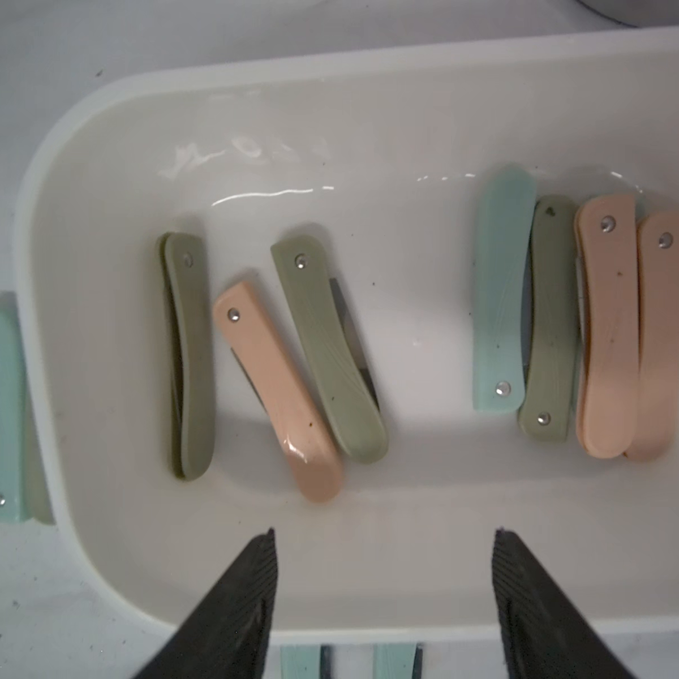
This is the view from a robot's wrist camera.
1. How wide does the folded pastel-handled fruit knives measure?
21 millimetres.
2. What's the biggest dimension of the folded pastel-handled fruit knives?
99 millimetres.
